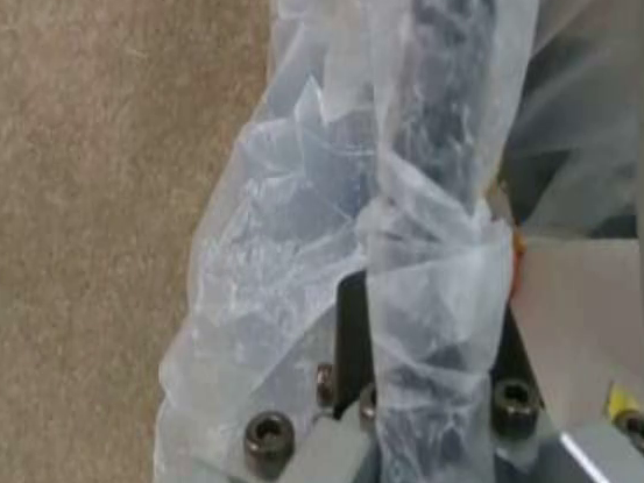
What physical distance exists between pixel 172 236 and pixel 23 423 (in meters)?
0.12

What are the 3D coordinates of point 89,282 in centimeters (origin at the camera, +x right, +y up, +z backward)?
(-14.2, -1.9, -35.6)

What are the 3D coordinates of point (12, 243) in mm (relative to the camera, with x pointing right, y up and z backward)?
(-190, -1, -360)

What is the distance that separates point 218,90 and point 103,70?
0.250ft

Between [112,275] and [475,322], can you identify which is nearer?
[475,322]

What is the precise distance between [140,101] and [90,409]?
0.495ft

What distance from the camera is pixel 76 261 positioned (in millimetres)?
359

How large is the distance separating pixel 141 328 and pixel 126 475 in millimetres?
65

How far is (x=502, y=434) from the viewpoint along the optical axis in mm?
96

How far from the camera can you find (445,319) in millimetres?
84

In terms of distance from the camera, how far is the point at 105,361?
346mm

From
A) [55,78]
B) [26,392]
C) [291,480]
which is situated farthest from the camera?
[55,78]

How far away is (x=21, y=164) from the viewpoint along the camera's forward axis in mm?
372

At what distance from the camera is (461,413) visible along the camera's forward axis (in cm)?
8.4

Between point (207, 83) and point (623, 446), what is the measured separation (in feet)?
1.14

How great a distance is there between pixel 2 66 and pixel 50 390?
16.6 centimetres

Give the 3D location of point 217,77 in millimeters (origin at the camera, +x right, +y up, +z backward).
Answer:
(-70, 83, -391)

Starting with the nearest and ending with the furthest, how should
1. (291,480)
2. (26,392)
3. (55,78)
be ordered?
(291,480) → (26,392) → (55,78)

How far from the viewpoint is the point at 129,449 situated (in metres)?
0.34

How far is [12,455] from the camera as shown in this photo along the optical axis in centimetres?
33.2

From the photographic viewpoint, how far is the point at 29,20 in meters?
0.39

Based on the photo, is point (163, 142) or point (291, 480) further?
point (163, 142)

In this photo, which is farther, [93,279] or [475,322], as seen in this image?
[93,279]
